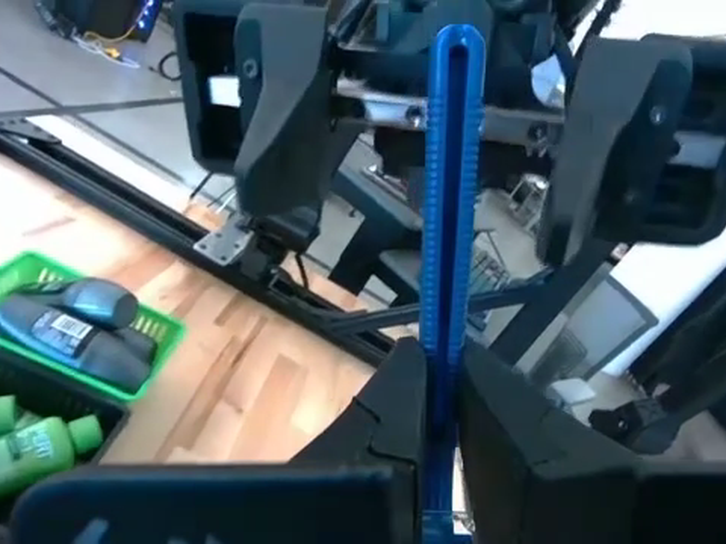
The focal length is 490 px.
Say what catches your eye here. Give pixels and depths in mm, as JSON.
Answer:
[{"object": "green tray", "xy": [155, 336], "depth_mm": 462}, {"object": "blue razor", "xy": [448, 198], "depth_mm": 88}]

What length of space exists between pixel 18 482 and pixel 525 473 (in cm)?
35.9

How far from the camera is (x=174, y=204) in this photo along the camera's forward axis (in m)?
0.756

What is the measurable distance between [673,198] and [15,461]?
38.0 centimetres

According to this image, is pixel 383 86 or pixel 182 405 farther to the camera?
pixel 182 405

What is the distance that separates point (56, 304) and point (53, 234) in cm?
21.4

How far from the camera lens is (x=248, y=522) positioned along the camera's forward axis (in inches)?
1.43

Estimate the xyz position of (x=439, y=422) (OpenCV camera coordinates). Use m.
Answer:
(0.015, 0.029, 0.094)

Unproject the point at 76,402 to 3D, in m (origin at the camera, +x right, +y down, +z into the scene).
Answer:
(-0.208, 0.095, 0.366)

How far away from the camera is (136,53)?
361.3 centimetres

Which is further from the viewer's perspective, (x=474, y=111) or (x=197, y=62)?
(x=197, y=62)

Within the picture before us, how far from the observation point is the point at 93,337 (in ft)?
1.266

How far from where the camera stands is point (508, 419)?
68 millimetres

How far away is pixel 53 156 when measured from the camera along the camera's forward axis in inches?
27.07

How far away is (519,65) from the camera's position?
157 millimetres

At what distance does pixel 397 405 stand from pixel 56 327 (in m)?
0.381

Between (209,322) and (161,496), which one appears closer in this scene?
(161,496)

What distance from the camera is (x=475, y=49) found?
80mm
